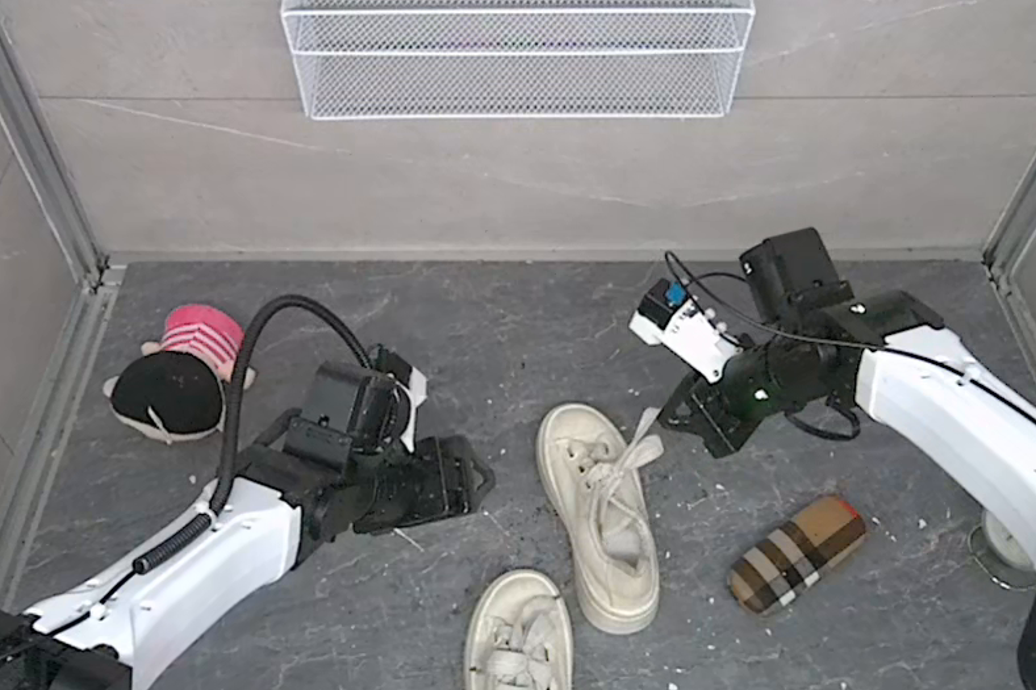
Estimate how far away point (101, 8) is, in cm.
100.1
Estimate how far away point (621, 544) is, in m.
0.922
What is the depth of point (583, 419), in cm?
102.8
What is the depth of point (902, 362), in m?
0.616
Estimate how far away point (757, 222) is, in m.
1.237
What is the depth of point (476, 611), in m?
0.897
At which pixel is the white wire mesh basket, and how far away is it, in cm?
(358, 47), 95.6 cm
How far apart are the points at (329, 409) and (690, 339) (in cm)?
31.1
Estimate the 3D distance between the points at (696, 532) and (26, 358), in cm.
80.4
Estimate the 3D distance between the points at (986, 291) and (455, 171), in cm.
68.5
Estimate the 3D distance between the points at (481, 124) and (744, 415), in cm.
50.0
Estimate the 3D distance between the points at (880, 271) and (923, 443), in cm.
67.5
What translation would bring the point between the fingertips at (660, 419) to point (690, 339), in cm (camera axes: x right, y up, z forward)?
1.2, 7.5, -8.3
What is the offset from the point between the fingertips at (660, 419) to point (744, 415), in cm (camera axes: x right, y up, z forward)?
5.4, 1.1, -9.8
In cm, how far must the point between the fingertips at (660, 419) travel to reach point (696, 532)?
16.8
